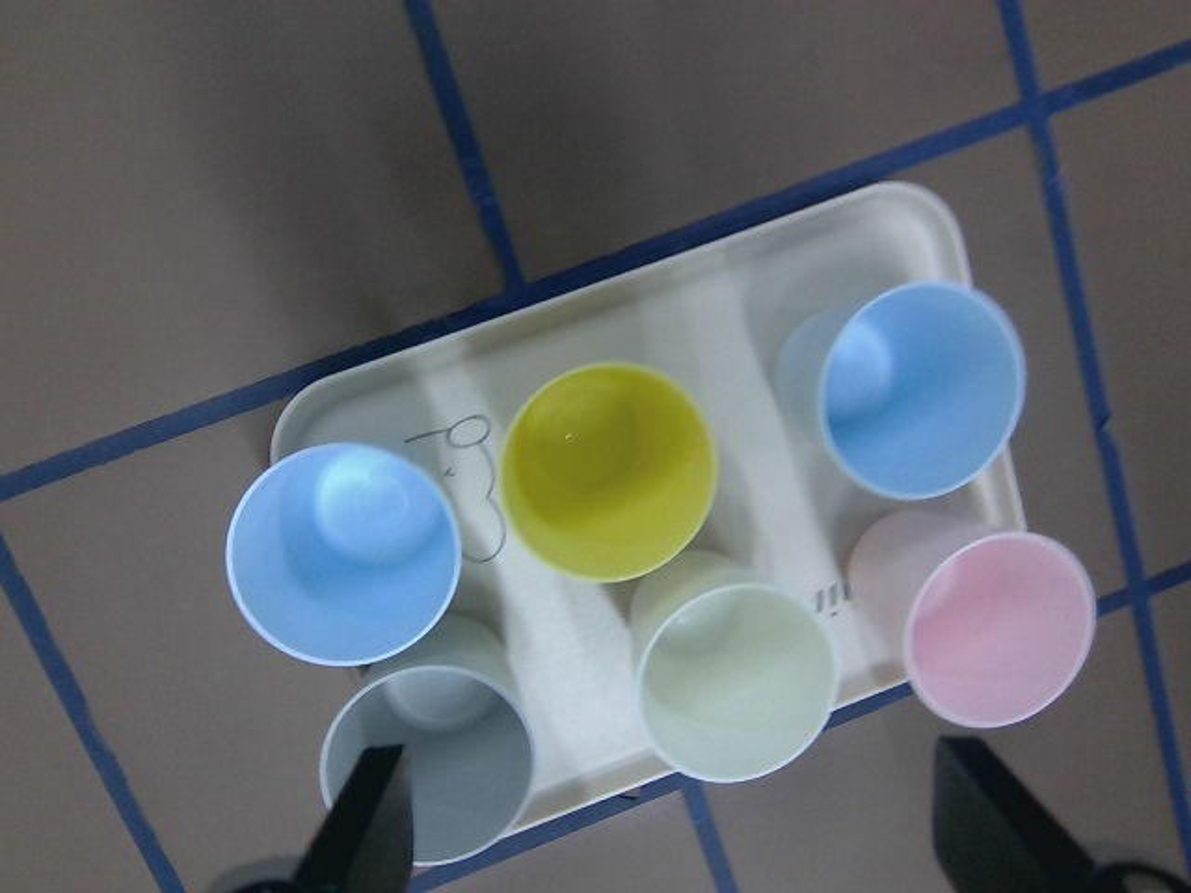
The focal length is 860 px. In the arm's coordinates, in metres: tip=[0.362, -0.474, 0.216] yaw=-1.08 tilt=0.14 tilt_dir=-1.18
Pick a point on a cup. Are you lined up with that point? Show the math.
Cup: at (345, 553)
Going straight down, the gripper lands at: (583, 563)
Offset right in the image ≈ -0.094 m
Offset up in the image ≈ -0.010 m
Image right, in the arm's axes = (cos(yaw), sin(yaw)) = (cos(-1.08), sin(-1.08)) = (0.471, -0.882)
Image up, in the arm's axes = (-sin(yaw), cos(yaw)) = (0.882, 0.471)
Move = offset right × image right + offset up × image up = -0.094 × (0.471, -0.882) + (-0.010) × (0.882, 0.471) = (-0.053, 0.078) m
New position = tip + move = (0.362, -0.474) + (-0.053, 0.078) = (0.309, -0.396) m
Distance to move = √((-0.053)² + 0.078²) = 0.094 m
Lined up (within 0.02 m)? 0.094 ≥ 0.02, so no
